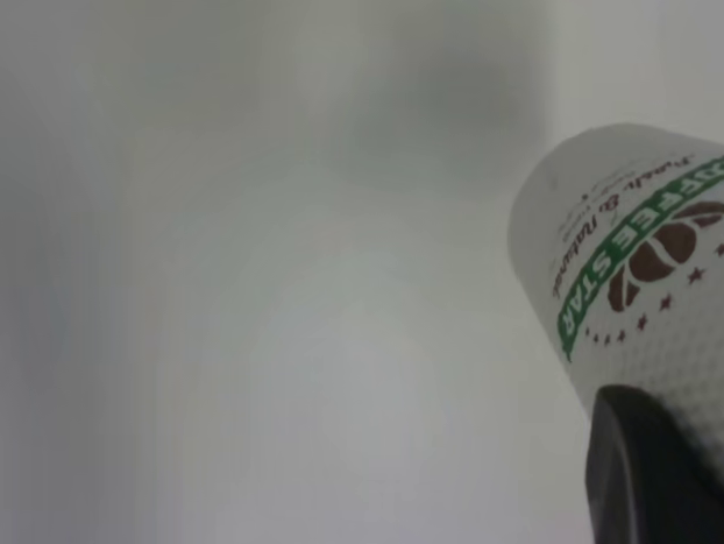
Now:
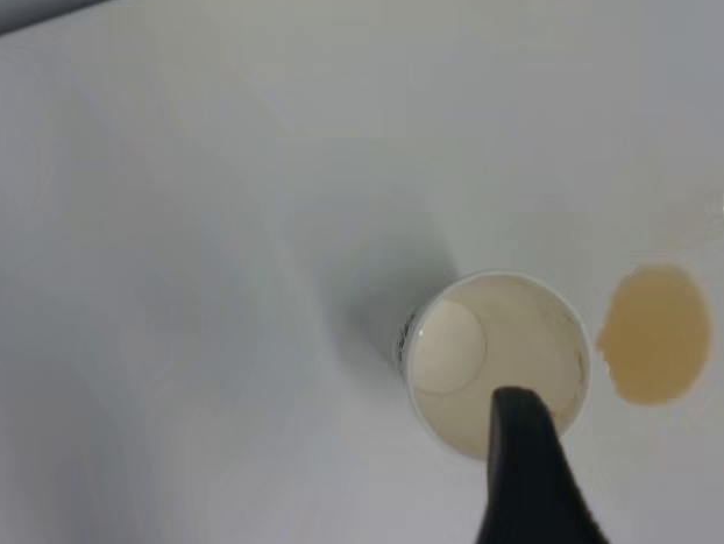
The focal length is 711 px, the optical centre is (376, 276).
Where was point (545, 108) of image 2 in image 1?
out of view
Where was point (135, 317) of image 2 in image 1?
[55, 18]
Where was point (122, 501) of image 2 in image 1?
out of view
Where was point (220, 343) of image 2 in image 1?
[189, 101]
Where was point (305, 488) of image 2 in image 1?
[271, 340]
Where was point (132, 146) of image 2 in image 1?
out of view
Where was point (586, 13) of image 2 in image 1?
out of view
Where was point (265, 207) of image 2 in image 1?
out of view
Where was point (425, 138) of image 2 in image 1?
out of view
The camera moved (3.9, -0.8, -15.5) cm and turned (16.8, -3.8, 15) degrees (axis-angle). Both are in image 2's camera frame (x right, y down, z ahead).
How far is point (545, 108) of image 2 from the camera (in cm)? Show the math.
Same point in image 1: out of view, so can't triangulate
Depth by eye ≈ 46.9 cm
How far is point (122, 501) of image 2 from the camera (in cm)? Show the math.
Same point in image 1: out of view, so can't triangulate
Depth by eye ≈ 42.4 cm
